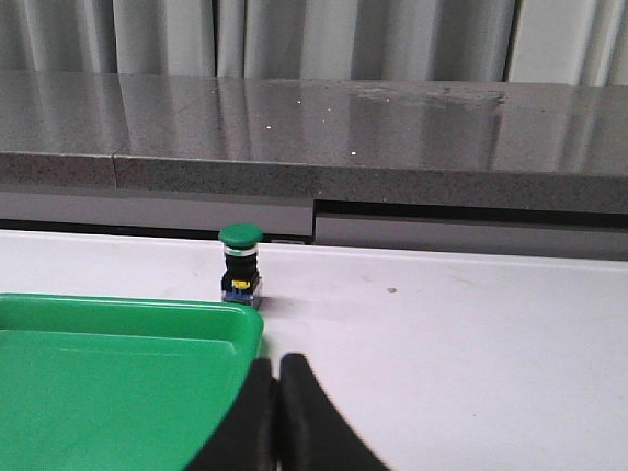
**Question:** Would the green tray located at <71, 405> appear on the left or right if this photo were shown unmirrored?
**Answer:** left

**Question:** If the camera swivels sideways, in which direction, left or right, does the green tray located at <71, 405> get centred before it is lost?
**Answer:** left

